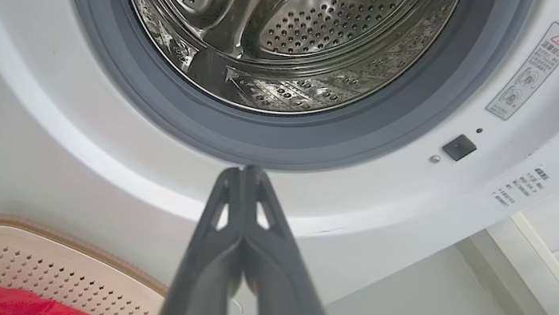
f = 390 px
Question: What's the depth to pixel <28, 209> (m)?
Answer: Roughly 0.431 meters

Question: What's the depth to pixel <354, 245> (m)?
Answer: Roughly 0.444 meters

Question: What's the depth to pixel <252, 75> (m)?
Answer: Roughly 0.738 meters

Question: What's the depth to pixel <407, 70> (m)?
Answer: Roughly 0.396 meters

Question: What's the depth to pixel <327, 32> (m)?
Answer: Roughly 0.736 meters

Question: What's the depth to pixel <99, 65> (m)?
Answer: Roughly 0.336 meters

